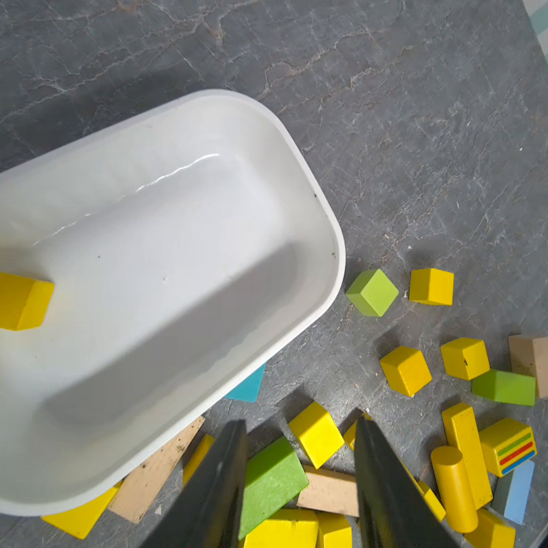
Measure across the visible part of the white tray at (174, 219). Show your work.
True span ≈ 16.2 cm
Opposite edges: (20, 166), (190, 421)
Span in pixels = √((190 - 20)² + (421 - 166)²) = 306 px
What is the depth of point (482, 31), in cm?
39.9
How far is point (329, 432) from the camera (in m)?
0.252
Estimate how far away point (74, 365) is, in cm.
21.6
